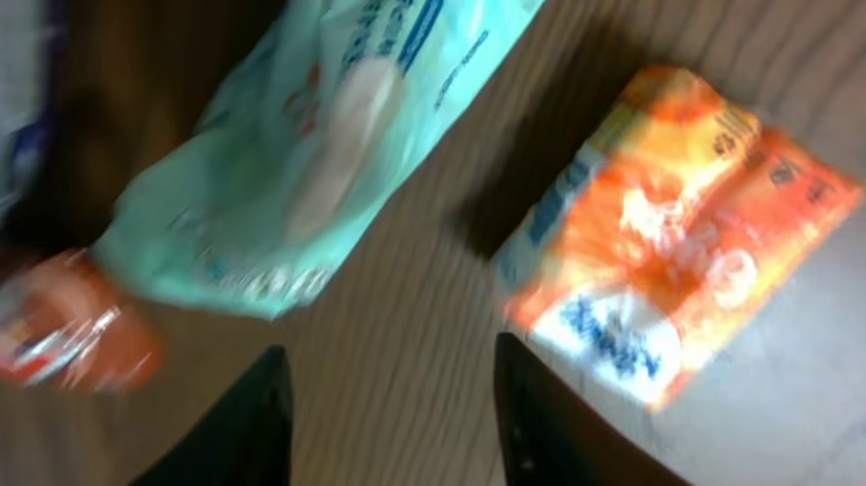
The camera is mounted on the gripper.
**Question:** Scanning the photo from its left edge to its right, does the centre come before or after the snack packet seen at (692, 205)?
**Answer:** Before.

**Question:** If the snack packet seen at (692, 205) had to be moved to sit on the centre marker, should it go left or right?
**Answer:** Left.

